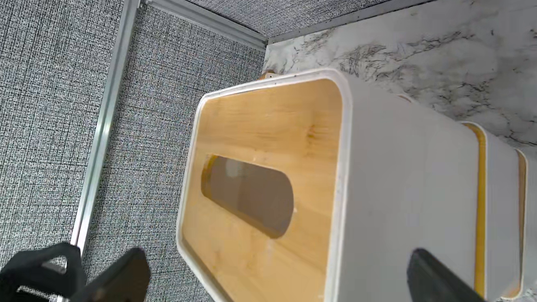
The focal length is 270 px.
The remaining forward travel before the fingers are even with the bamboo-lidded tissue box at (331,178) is 3 cm.
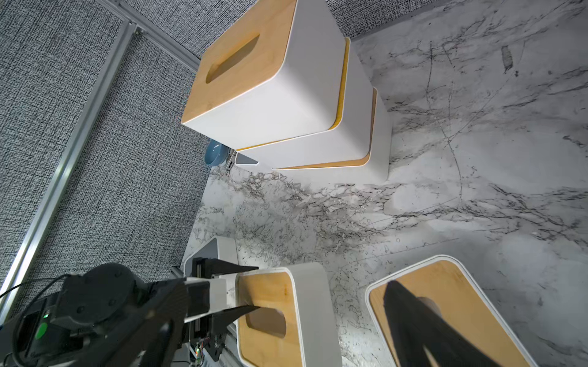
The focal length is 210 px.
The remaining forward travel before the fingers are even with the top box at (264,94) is 15 cm.
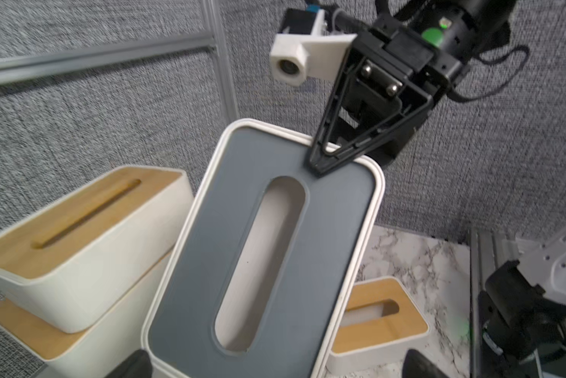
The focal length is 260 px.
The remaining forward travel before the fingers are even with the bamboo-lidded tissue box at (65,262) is 10 cm.
